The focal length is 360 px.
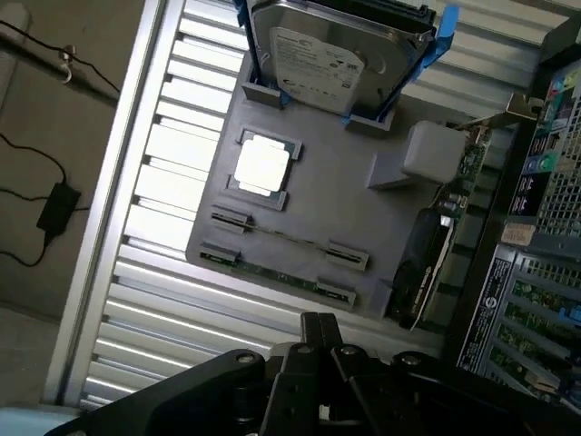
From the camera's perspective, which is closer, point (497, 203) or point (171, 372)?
point (497, 203)

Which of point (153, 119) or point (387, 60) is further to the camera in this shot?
point (153, 119)

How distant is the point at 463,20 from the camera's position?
32.7cm

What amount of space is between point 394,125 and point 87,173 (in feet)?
3.72

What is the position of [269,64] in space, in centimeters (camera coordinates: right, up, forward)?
(-1.5, 11.4, 25.9)

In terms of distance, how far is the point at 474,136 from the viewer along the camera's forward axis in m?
0.26

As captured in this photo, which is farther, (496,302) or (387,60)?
(496,302)

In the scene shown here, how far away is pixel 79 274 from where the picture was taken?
34.2cm

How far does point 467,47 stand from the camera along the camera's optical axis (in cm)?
32.8

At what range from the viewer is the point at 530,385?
0.859ft

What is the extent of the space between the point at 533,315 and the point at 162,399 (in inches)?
11.64

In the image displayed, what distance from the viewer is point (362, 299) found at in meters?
0.33

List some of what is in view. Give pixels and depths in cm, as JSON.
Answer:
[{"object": "ram", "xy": [272, 271], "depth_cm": 33.4}, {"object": "slatted tabletop", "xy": [172, 118], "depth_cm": 33.9}, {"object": "holder", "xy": [336, 195], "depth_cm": 32.9}]

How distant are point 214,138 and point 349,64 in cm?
16.0

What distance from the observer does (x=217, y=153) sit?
0.33 m

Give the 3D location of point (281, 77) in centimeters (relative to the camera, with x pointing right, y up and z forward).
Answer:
(-0.6, 11.2, 27.7)

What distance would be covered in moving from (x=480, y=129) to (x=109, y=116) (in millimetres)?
1190

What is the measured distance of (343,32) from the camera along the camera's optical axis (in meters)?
0.19
